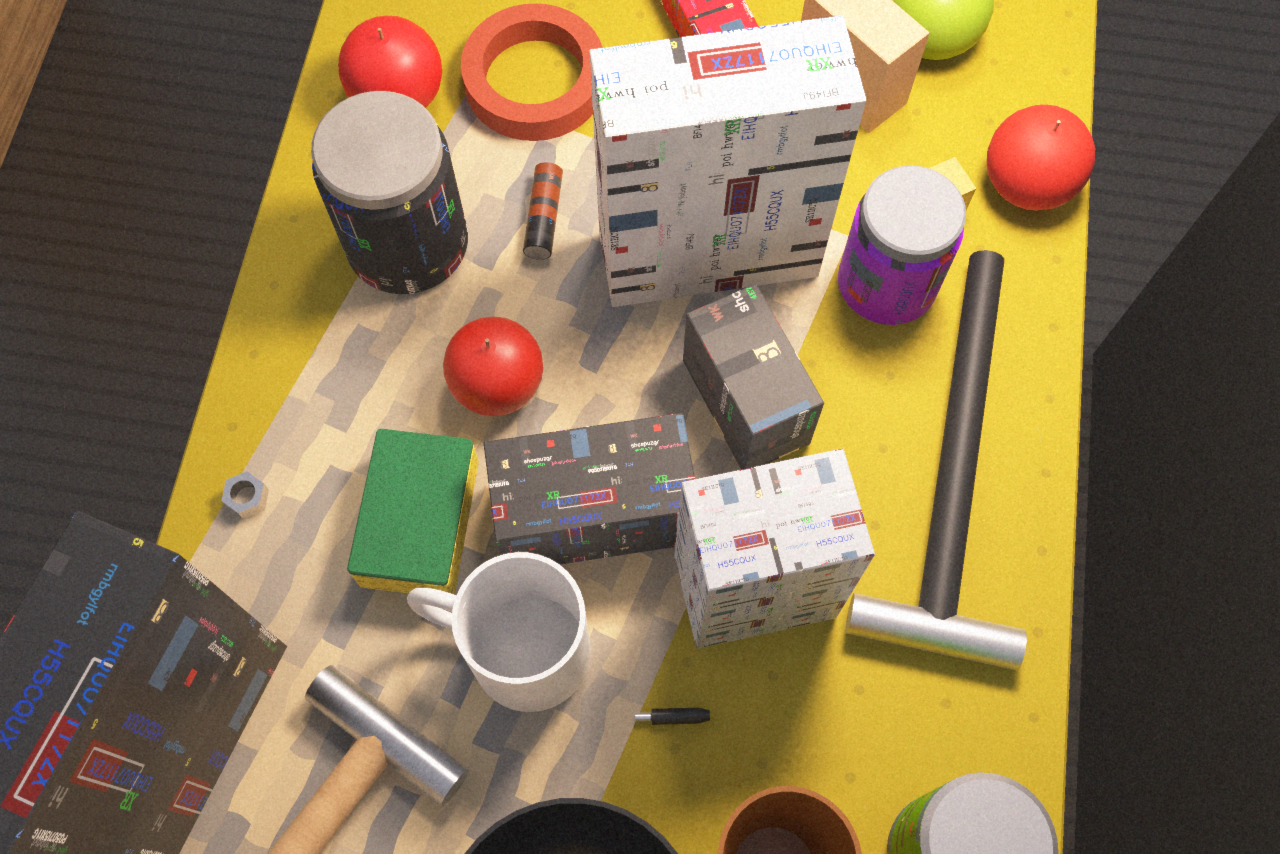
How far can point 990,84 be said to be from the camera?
1.012 m

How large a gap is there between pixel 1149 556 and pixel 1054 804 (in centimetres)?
77.3

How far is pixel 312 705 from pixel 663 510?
10.16 inches

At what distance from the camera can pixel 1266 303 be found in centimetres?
128.6

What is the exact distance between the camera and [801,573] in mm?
720

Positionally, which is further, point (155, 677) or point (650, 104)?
point (650, 104)

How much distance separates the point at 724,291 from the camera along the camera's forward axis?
94.5cm

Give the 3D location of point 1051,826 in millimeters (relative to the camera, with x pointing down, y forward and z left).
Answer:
(215, 707, -222)

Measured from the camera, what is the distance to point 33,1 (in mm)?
1992

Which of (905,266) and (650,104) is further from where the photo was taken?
(905,266)

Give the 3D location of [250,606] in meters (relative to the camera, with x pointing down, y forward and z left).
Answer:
(0.118, 0.860, 0.255)

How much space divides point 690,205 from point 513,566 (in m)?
0.251

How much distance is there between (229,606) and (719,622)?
28.3 centimetres

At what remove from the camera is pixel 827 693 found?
0.840 m

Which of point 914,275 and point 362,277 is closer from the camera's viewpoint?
point 914,275

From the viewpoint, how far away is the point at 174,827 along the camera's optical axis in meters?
0.779

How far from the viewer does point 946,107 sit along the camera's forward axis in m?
1.004
